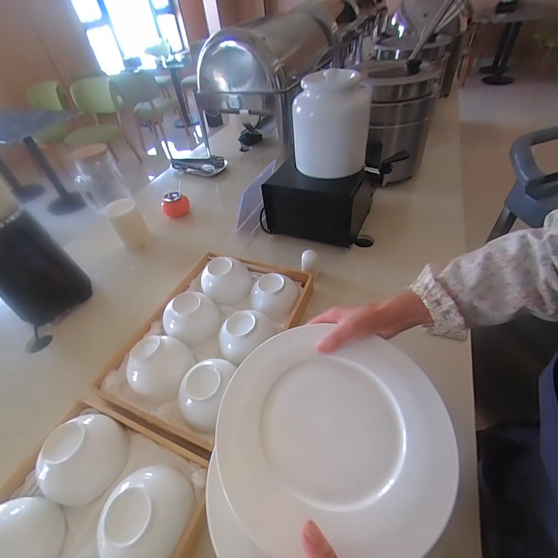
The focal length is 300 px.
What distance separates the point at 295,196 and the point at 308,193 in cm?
3.6

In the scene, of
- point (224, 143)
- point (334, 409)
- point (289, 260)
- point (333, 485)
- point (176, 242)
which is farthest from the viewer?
point (224, 143)

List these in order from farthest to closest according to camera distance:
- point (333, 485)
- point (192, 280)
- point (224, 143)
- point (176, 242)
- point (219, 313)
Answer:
point (224, 143), point (176, 242), point (192, 280), point (219, 313), point (333, 485)

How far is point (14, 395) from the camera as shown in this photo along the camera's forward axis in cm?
62.0

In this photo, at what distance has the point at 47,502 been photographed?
0.43 m

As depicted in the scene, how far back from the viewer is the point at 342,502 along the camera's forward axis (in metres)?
0.29

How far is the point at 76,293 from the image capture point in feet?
2.48

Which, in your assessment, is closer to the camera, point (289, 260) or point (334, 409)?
point (334, 409)

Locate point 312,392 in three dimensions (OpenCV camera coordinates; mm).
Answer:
(41, 141, 369)

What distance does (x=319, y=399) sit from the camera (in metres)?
0.36

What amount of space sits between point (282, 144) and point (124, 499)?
1420 millimetres

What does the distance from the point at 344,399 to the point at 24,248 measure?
735mm

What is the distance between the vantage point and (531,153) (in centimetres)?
88.1

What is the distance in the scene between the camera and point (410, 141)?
1006 mm

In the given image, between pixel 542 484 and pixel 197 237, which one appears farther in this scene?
pixel 197 237

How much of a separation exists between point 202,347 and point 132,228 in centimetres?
48.6

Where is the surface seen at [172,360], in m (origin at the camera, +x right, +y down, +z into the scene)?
(-0.196, 0.150, 0.544)

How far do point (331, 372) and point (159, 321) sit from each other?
0.43 meters

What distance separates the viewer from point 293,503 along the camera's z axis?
28.7cm

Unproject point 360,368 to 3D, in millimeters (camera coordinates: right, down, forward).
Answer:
(103, 114, 375)

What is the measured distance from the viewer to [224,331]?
0.56 metres

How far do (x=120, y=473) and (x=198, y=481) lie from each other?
0.454ft

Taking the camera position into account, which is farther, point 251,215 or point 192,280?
point 251,215
